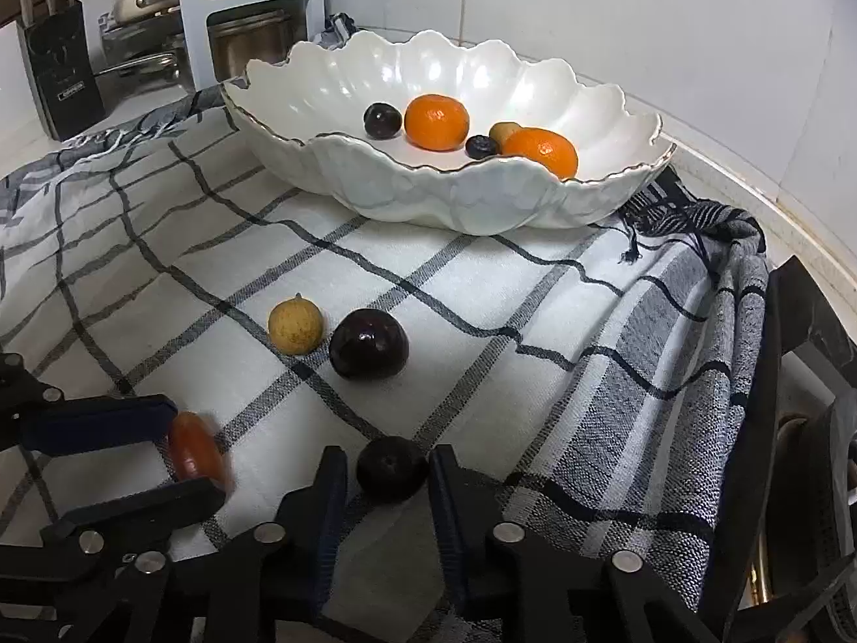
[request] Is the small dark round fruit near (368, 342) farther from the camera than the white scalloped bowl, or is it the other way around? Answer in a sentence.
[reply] Given the small dark round fruit near (368, 342) and the white scalloped bowl, the farther one from the lens is the white scalloped bowl.
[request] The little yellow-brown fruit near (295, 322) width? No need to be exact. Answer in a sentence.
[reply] The little yellow-brown fruit near (295, 322) is roughly 2 cm across.
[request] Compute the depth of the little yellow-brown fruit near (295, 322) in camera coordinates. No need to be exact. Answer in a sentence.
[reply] The distance between the lens and the little yellow-brown fruit near (295, 322) is 15 cm.
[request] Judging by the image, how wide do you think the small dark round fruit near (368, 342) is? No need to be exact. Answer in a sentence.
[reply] For the small dark round fruit near (368, 342), the width is 3 cm.
